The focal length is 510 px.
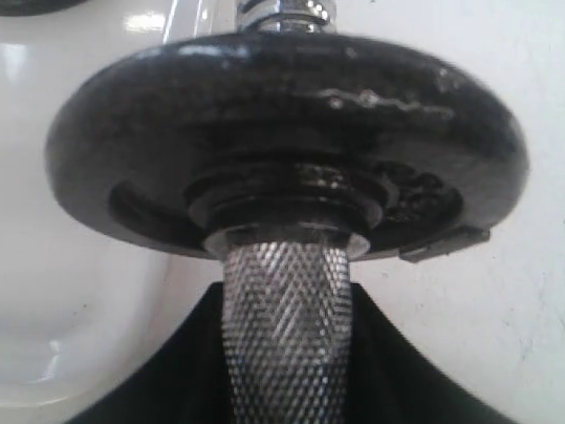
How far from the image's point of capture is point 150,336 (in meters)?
0.169

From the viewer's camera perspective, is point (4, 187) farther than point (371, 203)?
Yes

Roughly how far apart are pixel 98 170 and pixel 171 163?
12 mm

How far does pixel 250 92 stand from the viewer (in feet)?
0.198

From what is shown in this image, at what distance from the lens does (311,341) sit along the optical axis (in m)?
0.083

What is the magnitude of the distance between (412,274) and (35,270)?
0.129 m

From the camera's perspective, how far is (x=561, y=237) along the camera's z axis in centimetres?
20.2

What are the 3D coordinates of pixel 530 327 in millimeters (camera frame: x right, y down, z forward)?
(87, 40, 186)

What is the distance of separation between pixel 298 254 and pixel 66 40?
0.554ft

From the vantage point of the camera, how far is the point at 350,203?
85mm

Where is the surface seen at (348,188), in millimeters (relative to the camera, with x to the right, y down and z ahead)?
(10, -4, 82)

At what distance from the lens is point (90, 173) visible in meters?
0.080

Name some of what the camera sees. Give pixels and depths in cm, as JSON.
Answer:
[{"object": "dumbbell bar", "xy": [285, 361], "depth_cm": 8.2}]

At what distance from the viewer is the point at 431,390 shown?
0.070 meters

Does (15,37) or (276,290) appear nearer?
(276,290)

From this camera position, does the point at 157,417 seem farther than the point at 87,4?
No

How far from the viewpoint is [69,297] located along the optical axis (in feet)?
0.552

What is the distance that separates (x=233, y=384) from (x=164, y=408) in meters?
0.021
